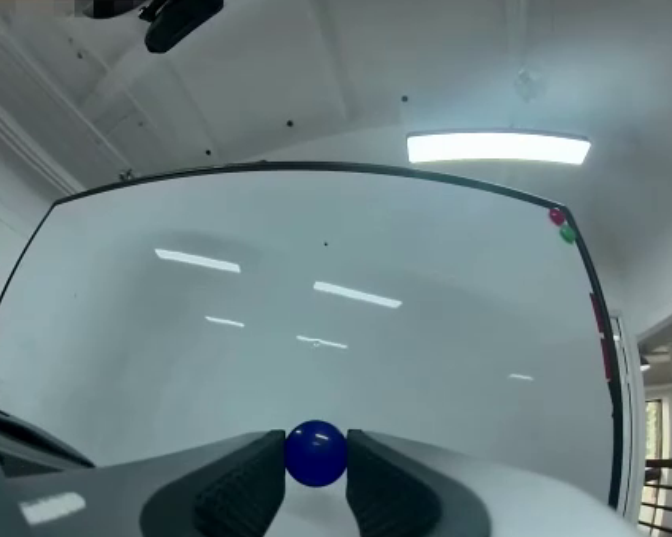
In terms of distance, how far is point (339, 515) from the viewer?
0.132m

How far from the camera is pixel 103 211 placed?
1.154ft

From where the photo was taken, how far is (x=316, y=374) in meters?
0.200

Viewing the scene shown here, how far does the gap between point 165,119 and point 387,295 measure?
10.164ft

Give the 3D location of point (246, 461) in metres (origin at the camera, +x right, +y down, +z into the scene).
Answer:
(-0.031, 0.066, 0.063)

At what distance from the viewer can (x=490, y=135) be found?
1.255 metres

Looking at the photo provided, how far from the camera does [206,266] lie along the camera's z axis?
267 mm

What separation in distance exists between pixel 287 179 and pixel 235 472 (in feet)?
1.167

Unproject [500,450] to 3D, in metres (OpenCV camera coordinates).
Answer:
(0.156, 0.158, 0.158)

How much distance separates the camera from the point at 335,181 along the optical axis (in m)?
0.343

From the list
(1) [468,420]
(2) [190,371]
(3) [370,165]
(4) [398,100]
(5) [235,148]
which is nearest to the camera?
(1) [468,420]

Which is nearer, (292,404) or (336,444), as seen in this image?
(336,444)

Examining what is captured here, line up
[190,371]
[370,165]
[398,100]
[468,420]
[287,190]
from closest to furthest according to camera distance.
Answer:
[468,420] < [190,371] < [287,190] < [370,165] < [398,100]

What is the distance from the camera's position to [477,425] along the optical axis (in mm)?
172

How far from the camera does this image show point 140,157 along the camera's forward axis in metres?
2.417

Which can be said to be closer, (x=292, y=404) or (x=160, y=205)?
(x=292, y=404)

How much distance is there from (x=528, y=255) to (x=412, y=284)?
178 mm

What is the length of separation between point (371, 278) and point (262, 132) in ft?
8.434

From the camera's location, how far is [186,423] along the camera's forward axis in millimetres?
169

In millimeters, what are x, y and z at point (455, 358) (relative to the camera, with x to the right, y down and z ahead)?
(116, 82, 207)

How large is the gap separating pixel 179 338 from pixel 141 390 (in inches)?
2.85

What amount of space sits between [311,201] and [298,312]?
0.523 feet

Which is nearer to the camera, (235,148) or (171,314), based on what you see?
(171,314)
